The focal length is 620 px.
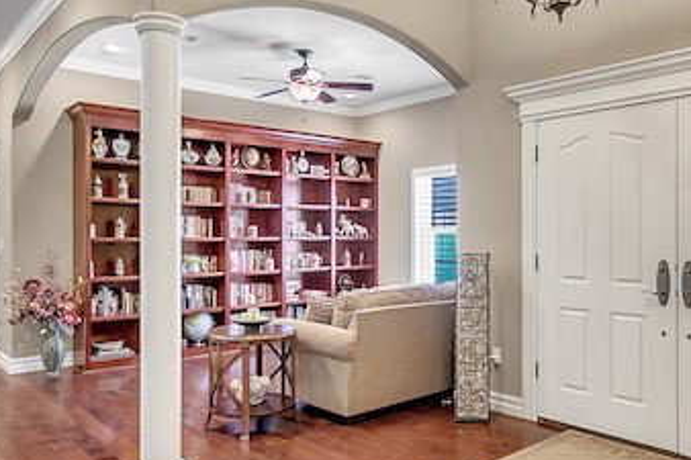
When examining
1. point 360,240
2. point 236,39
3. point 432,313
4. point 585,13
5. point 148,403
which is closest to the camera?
point 148,403

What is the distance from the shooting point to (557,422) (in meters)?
4.08

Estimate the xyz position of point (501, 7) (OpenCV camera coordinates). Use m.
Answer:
(1.14, -1.60, 4.46)

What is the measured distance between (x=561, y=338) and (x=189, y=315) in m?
4.37

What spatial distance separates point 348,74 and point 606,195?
404cm

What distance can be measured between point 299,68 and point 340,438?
3997 mm

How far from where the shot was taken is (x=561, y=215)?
4050mm

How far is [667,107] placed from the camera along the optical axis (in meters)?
3.51

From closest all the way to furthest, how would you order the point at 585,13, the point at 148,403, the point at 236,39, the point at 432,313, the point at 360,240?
the point at 148,403 → the point at 585,13 → the point at 432,313 → the point at 236,39 → the point at 360,240

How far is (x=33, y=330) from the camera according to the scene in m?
6.11

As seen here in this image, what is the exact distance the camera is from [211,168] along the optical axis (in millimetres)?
7187

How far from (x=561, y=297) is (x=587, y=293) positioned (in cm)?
20

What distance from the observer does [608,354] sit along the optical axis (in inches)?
149

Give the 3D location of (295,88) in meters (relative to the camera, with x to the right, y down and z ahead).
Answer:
(-0.47, -1.37, 6.14)

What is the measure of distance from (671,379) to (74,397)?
4448 mm

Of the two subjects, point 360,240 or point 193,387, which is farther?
point 360,240

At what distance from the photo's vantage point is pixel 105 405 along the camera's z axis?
15.9 ft

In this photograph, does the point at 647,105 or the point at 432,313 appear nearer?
the point at 647,105

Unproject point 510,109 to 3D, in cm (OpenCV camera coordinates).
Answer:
(119, -86, 440)

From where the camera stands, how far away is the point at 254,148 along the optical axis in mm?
7755

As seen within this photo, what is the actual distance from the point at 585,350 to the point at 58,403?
399cm

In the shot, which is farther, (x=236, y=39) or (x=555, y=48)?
(x=236, y=39)

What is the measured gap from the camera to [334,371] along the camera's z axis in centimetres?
430
